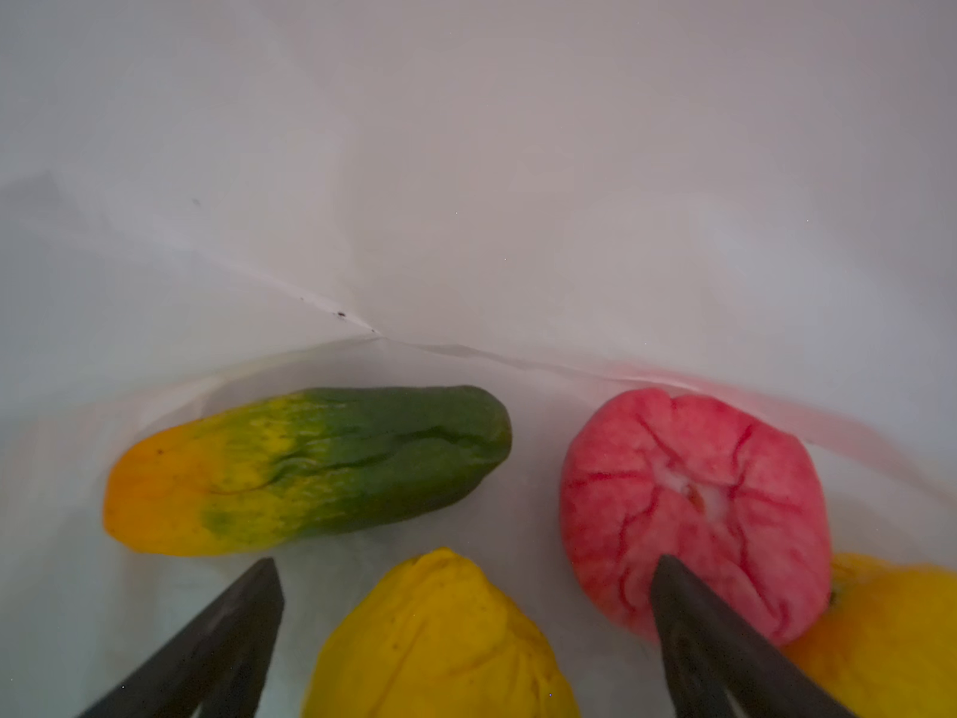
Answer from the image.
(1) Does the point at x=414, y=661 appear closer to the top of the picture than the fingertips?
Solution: No.
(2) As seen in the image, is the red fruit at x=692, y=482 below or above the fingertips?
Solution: Above.
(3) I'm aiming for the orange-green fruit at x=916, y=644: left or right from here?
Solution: Right.
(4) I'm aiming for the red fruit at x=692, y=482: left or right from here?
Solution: Right.
